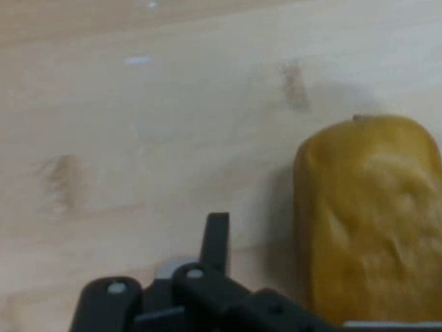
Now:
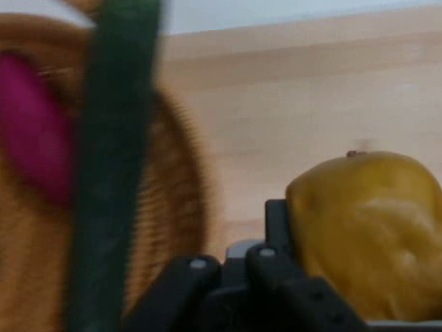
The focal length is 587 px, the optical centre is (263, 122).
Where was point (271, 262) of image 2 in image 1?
on the gripper
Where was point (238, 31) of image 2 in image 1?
out of view
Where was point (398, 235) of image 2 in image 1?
moved
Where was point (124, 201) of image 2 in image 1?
out of view
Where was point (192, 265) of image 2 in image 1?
on the gripper
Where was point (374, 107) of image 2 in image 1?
[86, 99]
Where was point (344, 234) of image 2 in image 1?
moved
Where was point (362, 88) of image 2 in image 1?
[65, 67]
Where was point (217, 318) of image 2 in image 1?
moved
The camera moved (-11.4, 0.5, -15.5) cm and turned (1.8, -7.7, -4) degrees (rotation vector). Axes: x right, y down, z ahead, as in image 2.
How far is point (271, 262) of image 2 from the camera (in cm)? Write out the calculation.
In image 1: it moves with the camera, so can't triangulate
Estimated depth ≈ 12.9 cm
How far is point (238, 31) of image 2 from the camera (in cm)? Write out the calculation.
In image 1: out of view, so can't triangulate
Estimated depth ≈ 41.9 cm
